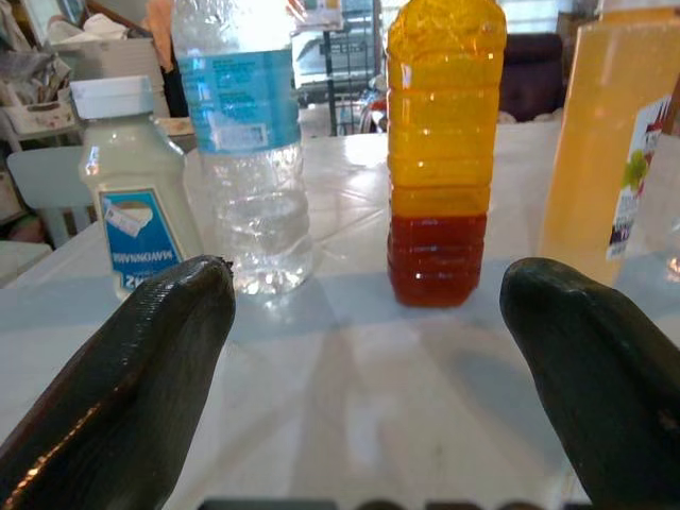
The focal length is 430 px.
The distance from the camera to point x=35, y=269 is 0.356 meters.
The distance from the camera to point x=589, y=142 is 0.242 meters.
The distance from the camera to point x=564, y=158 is 0.261 meters.
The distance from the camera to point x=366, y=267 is 0.324 meters.
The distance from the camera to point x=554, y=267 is 0.089 meters.
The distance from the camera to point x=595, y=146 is 0.240 meters.
